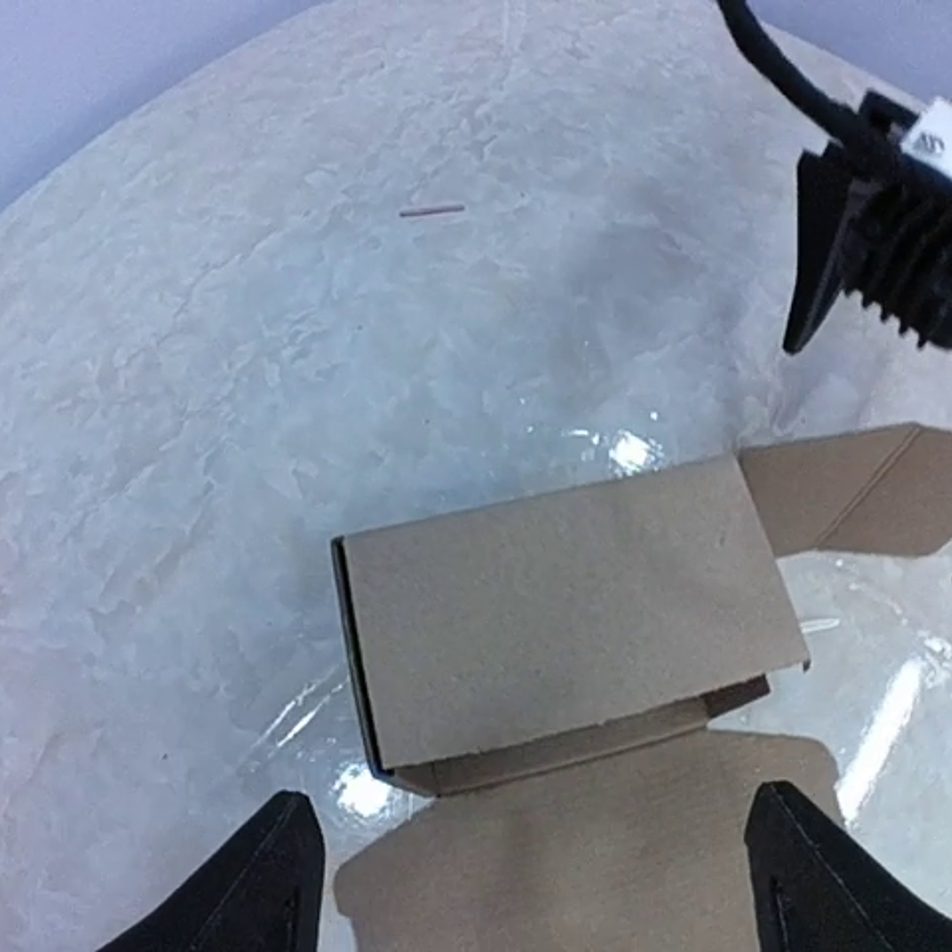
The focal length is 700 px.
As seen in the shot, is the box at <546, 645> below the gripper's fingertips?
No

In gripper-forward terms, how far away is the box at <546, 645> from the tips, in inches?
About 2.5 in

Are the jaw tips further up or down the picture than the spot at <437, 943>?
Up

